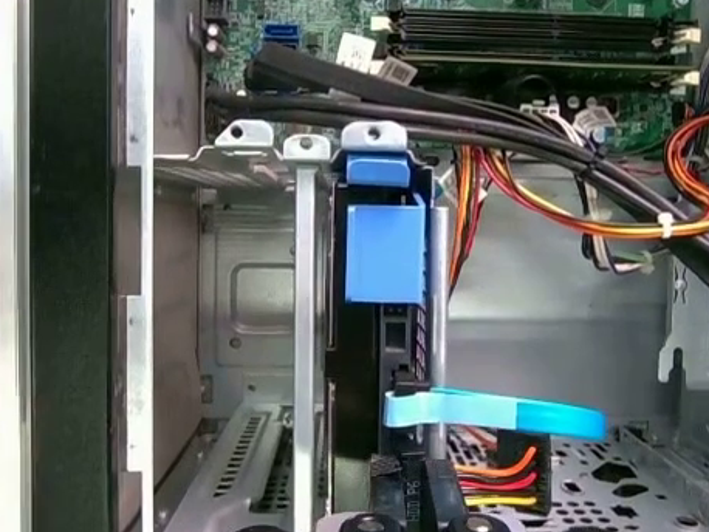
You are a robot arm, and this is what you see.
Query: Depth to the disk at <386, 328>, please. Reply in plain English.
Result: Roughly 17.1 cm from the viewpoint.
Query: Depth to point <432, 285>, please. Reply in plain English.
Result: Roughly 17.4 cm from the viewpoint.
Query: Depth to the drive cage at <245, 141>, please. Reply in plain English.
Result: Roughly 16.0 cm from the viewpoint.
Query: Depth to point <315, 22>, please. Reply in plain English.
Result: Roughly 29.7 cm from the viewpoint.
